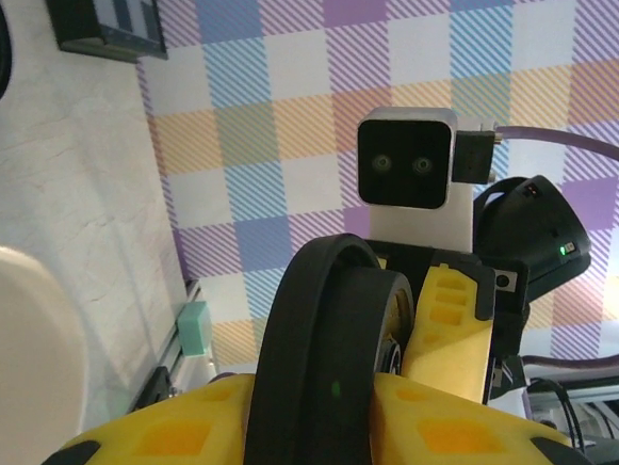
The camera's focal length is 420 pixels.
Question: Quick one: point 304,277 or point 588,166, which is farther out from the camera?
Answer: Point 588,166, I'd say.

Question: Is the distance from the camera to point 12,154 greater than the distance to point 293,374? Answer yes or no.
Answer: yes

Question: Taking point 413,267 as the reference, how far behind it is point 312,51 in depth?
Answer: Roughly 40.7 cm farther from the camera.

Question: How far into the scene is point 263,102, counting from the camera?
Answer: Close to 61.7 cm.

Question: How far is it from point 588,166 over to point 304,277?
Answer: Estimated: 72.5 cm.

